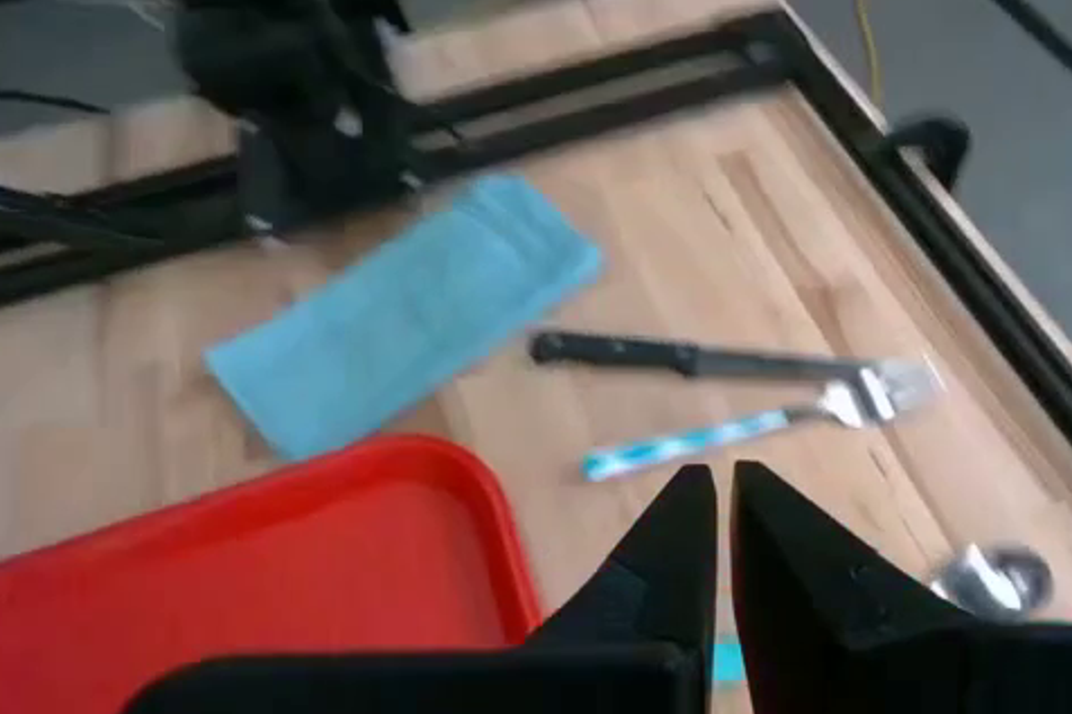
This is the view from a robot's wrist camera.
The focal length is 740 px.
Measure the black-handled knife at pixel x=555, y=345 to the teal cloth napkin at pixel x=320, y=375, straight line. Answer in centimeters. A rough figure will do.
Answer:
~14 cm
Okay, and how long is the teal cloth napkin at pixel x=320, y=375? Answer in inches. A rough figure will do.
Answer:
~9 in
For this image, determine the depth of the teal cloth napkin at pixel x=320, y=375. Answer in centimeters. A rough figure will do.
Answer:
~45 cm
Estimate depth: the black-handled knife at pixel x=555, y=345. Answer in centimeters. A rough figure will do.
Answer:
~45 cm
